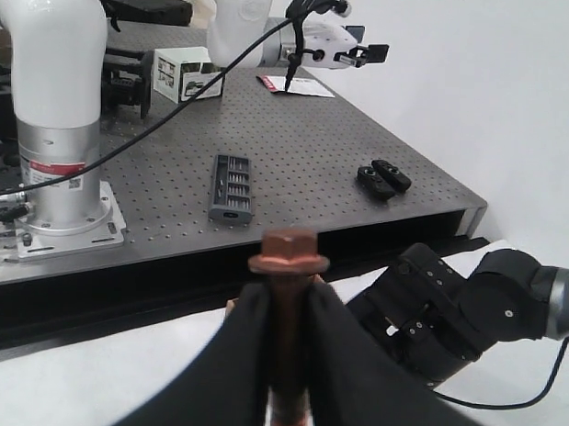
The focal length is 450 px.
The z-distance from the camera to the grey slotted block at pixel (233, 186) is 74.9 cm.
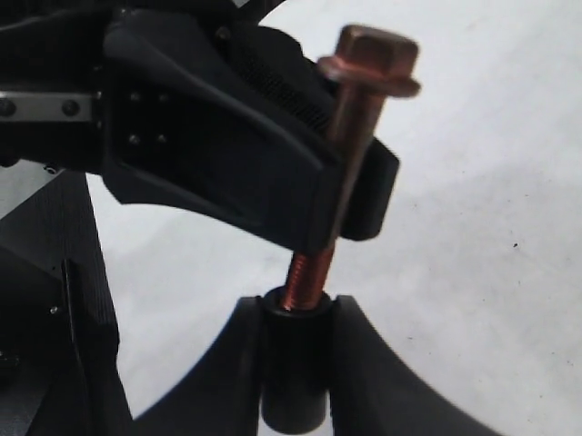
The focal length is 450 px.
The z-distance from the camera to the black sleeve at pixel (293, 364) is 10.5 cm.
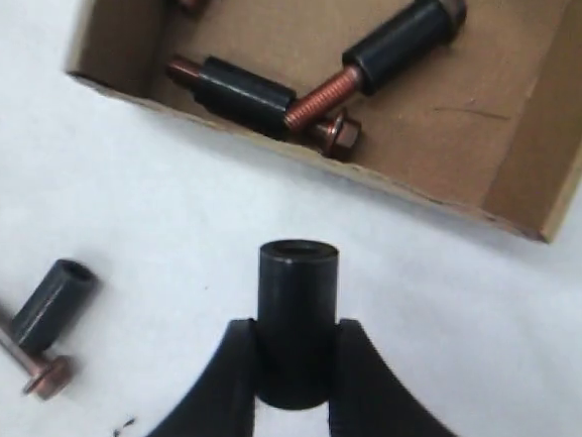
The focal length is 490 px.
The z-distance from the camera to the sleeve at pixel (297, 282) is 10.7 cm.
